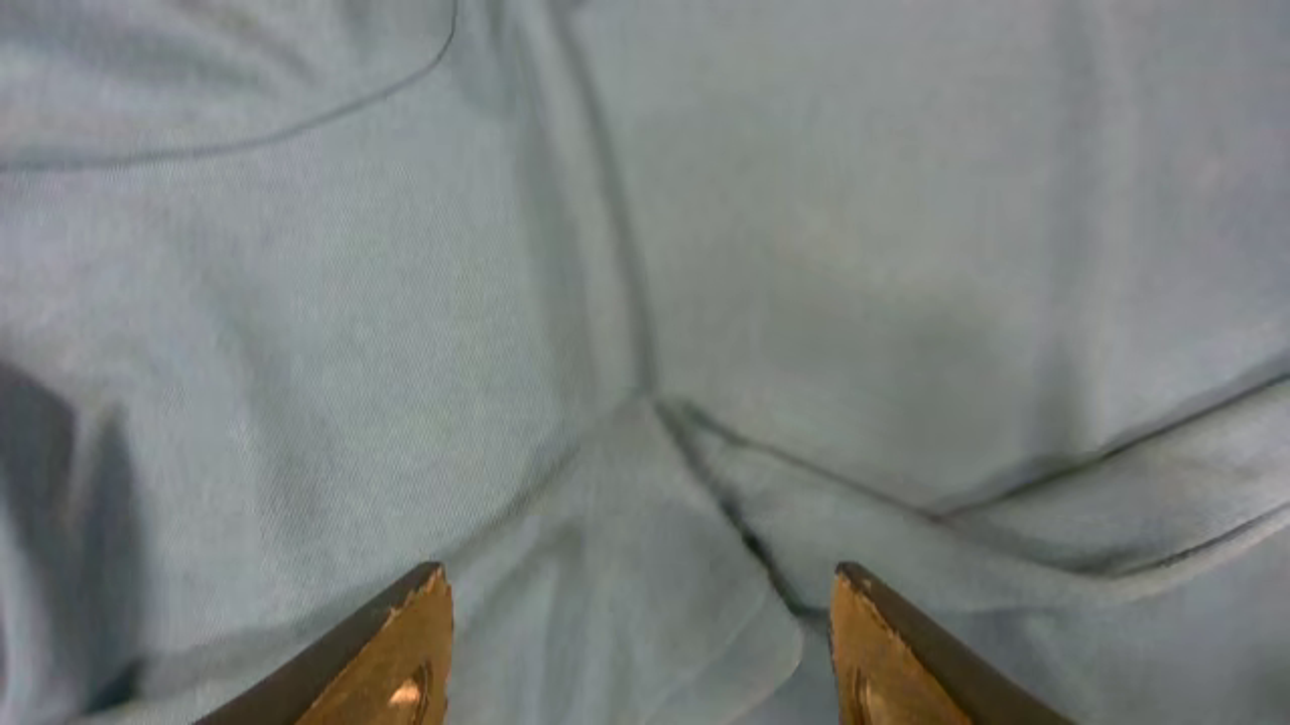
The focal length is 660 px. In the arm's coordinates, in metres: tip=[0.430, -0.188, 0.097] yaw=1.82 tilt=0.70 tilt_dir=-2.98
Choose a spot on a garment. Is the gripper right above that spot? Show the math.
Garment: pixel (633, 303)
Spot straight below the gripper: (615, 557)
Gap right in the picture ≈ 0.005 m
Gap up in the picture ≈ 0.081 m
Picture right, in the arm's axes = (cos(yaw), sin(yaw)) = (cos(1.82), sin(1.82)) = (-0.247, 0.969)
Picture up, in the arm's axes = (-sin(yaw), cos(yaw)) = (-0.969, -0.247)
Move = gap right × picture right + gap up × picture up = 0.005 × (-0.247, 0.969) + 0.081 × (-0.969, -0.247) = (-0.080, -0.015) m
Target = tip + move = (0.430, -0.188) + (-0.080, -0.015) = (0.350, -0.203) m
Distance to move = √((-0.080)² + (-0.015)²) = 0.081 m
Lined up (within 0.02 m)? 0.081 ≥ 0.02, so no
